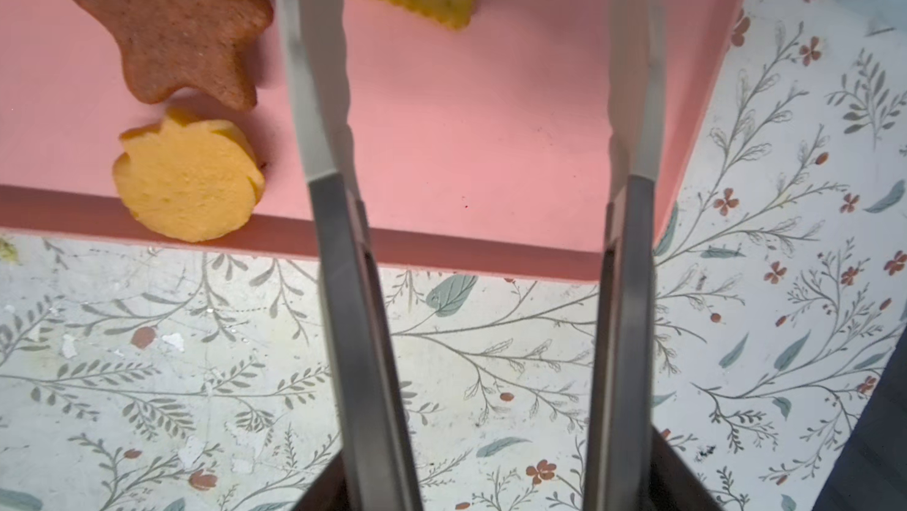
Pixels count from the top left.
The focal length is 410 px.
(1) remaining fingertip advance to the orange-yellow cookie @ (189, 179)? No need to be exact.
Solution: 7 cm
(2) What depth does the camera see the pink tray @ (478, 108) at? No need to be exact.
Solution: 17 cm
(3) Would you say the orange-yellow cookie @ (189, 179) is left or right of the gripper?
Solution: left
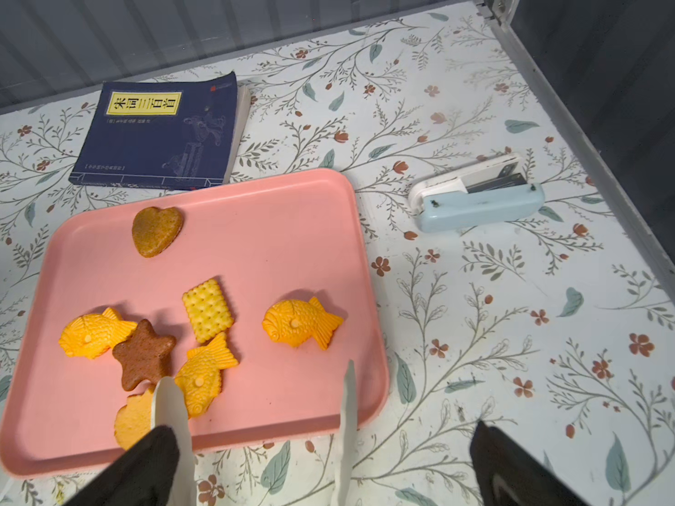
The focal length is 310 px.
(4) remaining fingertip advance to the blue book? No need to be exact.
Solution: 31 cm
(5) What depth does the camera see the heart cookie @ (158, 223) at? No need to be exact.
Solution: 30 cm
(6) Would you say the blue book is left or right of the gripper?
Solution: left
